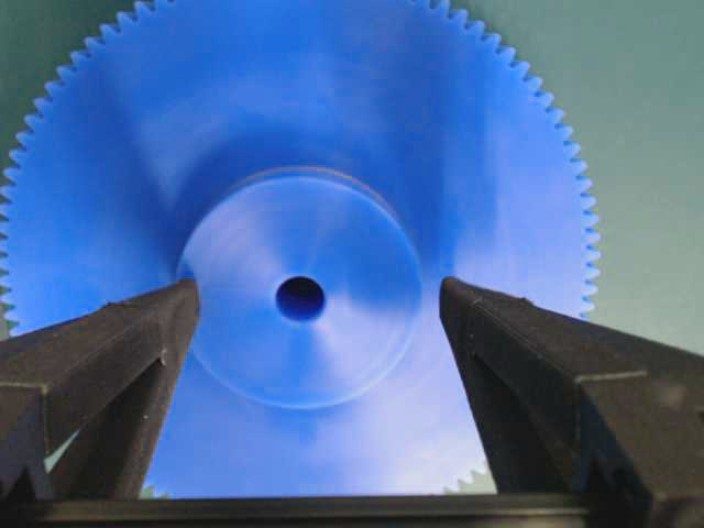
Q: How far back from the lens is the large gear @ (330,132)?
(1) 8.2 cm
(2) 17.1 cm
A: (2)
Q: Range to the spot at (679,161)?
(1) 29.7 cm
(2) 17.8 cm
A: (2)
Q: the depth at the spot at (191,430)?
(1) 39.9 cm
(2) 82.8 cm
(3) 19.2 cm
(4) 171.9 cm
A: (3)
